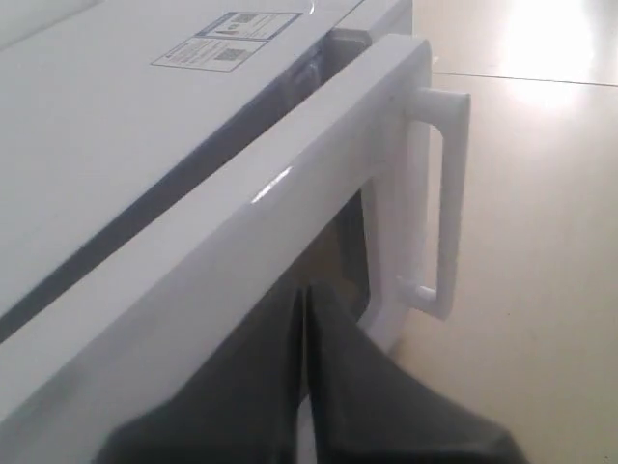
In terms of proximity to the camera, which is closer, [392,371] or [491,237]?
[392,371]

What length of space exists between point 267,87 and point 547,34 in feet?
2.313

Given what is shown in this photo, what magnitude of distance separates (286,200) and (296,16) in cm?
18.0

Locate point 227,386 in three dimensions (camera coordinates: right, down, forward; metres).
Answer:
(-0.012, 0.025, 0.069)

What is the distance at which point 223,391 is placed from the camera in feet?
0.221

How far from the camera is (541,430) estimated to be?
329 mm

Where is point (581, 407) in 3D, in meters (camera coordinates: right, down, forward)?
(0.192, 0.137, 0.335)

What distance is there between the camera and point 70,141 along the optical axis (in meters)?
0.251

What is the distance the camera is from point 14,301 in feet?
0.538

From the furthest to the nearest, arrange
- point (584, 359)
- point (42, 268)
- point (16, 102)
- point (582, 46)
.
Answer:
point (582, 46), point (584, 359), point (16, 102), point (42, 268)

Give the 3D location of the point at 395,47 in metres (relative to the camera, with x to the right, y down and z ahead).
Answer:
(0.049, -0.091, 0.266)

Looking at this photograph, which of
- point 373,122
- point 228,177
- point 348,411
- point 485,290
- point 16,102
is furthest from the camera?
point 485,290

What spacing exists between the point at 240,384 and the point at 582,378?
1.185 ft

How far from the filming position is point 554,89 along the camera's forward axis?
649mm

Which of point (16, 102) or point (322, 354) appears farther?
point (16, 102)

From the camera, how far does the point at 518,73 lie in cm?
70.4

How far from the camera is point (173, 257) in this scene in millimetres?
168

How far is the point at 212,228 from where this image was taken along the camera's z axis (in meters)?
0.177

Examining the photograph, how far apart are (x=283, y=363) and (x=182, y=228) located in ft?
0.371

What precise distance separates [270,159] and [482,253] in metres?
0.313

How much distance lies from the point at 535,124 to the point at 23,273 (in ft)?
1.926

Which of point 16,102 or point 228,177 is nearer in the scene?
point 228,177

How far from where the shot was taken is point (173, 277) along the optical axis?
16.4 cm
